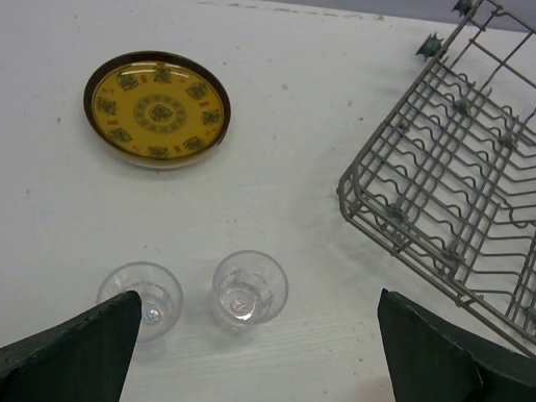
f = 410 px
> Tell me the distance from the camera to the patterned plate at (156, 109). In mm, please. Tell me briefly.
Roughly 442 mm.
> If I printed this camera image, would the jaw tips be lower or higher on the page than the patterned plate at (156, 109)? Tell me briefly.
The jaw tips are lower in the camera image.
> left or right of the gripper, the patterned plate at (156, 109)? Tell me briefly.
left
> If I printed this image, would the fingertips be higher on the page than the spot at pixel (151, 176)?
No.
